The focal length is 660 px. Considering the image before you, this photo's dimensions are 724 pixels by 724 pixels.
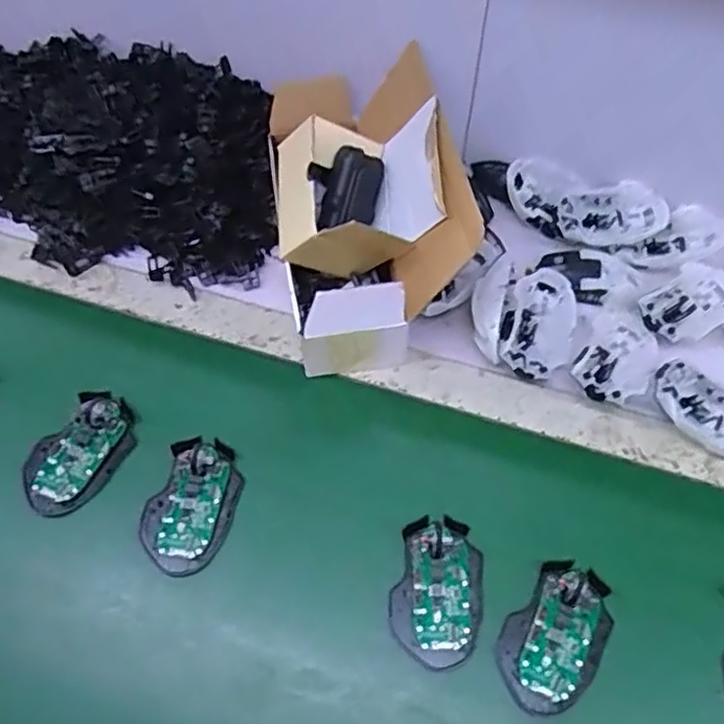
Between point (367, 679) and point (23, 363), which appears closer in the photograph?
point (367, 679)

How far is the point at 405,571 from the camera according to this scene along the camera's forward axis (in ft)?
1.770

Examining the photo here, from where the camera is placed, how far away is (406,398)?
0.629m

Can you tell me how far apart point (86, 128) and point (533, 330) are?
50.6 centimetres

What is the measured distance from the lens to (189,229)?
67.9cm

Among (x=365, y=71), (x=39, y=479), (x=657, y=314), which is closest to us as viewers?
(x=39, y=479)

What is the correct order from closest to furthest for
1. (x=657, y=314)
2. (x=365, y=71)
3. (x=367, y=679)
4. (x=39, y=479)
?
(x=367, y=679) → (x=39, y=479) → (x=657, y=314) → (x=365, y=71)

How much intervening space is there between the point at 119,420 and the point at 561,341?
0.425 metres

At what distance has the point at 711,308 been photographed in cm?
66.0

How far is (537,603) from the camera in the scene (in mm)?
527

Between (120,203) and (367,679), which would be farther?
(120,203)

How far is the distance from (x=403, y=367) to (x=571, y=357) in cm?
16.5

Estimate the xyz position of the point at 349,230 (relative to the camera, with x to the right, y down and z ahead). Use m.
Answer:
(-0.010, -0.111, 0.560)

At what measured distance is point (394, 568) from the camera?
1.777 ft

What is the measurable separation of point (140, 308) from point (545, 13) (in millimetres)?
506

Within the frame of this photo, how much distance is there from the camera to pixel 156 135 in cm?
68.8

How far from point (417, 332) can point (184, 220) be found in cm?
26.2

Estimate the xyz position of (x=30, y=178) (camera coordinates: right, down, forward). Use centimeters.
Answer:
(-36.0, -19.9, 72.9)

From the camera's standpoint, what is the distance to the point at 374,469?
590mm

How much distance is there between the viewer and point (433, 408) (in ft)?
2.042

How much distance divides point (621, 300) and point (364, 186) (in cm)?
28.0

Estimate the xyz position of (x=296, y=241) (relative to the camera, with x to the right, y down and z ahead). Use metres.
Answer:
(-0.057, -0.106, 0.586)
